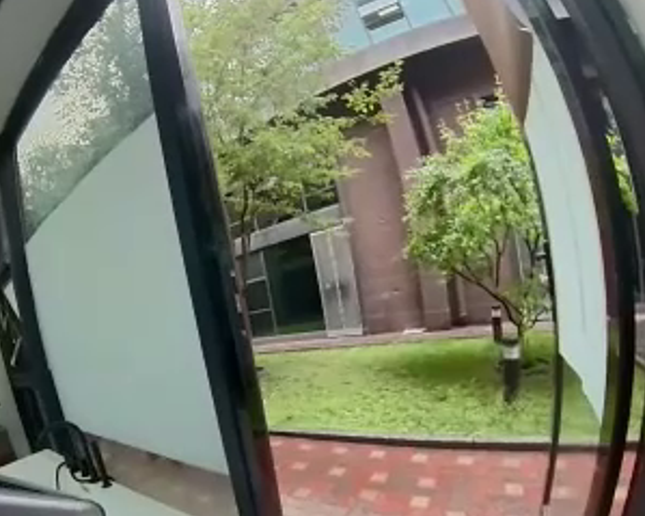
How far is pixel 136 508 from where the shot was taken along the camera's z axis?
667mm

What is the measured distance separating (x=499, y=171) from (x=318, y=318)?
19.386ft

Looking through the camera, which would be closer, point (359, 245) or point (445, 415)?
point (445, 415)

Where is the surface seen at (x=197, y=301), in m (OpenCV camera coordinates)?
(-0.297, 0.094, 0.736)

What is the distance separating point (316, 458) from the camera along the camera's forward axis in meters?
1.98

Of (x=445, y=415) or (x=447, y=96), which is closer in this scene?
(x=445, y=415)

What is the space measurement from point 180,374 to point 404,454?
1739mm

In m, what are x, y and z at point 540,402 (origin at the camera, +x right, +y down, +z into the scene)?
(1.837, 1.019, 2.344)

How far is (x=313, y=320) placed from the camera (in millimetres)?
8142

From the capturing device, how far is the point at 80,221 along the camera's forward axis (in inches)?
44.74

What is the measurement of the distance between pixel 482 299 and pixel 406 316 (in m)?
1.59

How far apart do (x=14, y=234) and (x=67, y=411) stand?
1.14 m

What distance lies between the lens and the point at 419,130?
697.1 centimetres

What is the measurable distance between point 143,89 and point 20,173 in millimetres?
1283

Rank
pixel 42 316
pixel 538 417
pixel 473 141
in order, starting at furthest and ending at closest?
1. pixel 473 141
2. pixel 538 417
3. pixel 42 316

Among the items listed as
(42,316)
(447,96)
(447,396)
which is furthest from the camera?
(447,96)

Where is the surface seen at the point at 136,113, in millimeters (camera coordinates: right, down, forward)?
(-564, -509, 969)

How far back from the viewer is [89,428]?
3.996 ft

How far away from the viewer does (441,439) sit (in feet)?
6.50

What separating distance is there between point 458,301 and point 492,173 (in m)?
4.23

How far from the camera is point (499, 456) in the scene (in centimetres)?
171.7

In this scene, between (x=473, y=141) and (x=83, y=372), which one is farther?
(x=473, y=141)

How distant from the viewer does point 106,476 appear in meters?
0.82
